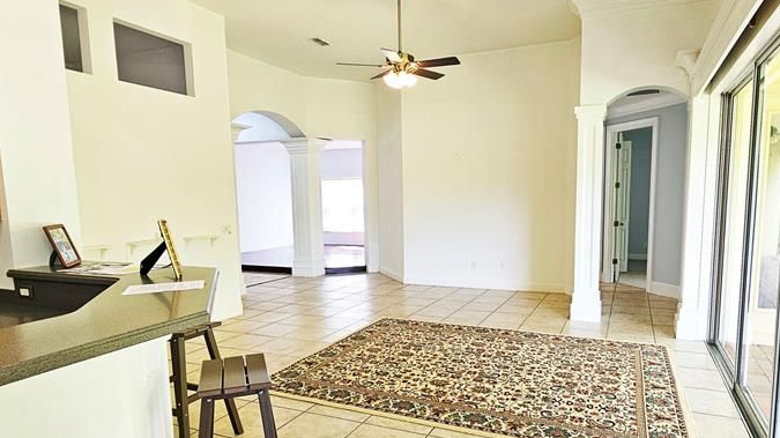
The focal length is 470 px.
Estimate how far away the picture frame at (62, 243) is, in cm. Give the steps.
Endpoints: (56, 223), (69, 268)
Actual size ≈ 22.9 cm
Size in pixels = √((69 − 56)² + (268 − 223)²) = 47 px
Distance = focal length × actual size / size in pixels = 470 × 22.9 / 47 = 229.0 cm
